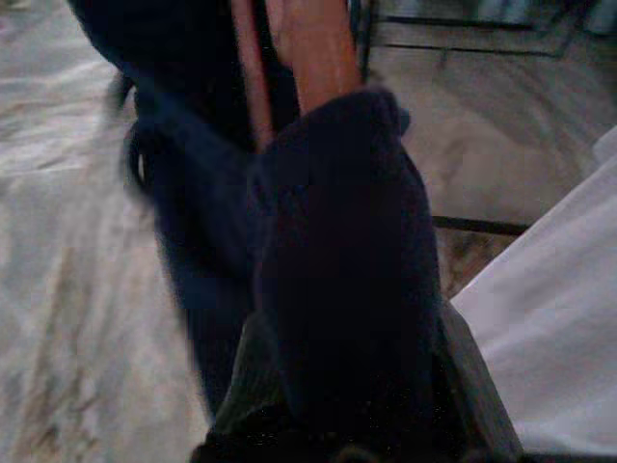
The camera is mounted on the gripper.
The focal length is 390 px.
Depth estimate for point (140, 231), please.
approx. 36.1 inches
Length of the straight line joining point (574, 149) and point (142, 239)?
approx. 43.5 inches
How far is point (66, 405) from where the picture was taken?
approx. 28.2 inches
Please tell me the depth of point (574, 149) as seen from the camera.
approx. 39.6 inches
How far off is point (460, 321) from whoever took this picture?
approx. 2.5 inches
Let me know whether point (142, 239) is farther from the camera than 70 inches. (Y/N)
N
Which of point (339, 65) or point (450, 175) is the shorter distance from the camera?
point (339, 65)
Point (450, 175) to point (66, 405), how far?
approx. 37.6 inches
